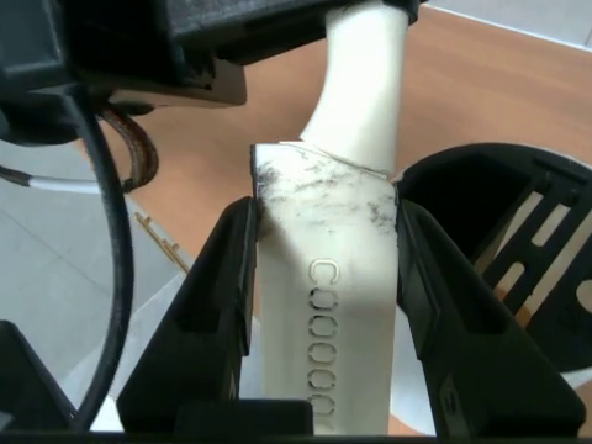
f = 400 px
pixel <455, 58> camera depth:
62.7 cm
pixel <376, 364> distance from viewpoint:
12.6 cm
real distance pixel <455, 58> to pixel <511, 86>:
10.4 cm
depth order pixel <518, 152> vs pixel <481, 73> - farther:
pixel <481, 73>
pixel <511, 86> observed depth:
56.7 cm
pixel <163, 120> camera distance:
65.4 cm
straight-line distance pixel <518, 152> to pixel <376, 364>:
18.4 cm
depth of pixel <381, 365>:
12.6 cm
